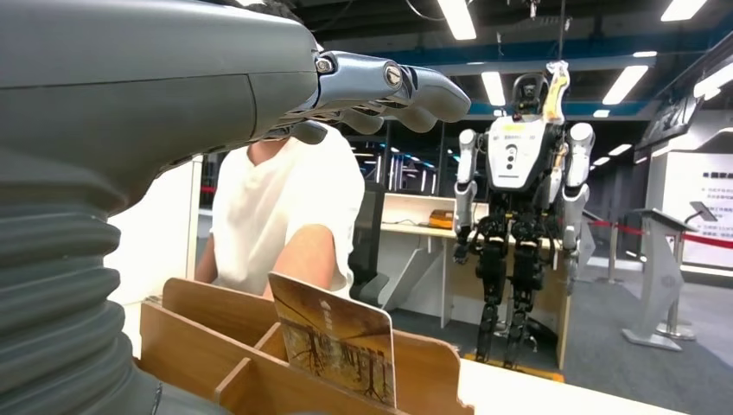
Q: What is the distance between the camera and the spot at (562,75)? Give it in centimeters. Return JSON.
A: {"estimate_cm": 180.4}
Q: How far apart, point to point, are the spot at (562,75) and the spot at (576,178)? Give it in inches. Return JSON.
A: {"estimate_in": 20.0}
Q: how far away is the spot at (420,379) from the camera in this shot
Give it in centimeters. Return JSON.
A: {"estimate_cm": 17.4}
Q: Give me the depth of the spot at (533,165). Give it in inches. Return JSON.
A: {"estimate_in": 72.2}
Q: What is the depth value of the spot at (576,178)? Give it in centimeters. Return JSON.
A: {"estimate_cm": 174.9}
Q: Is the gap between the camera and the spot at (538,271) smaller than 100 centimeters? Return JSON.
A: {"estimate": false}
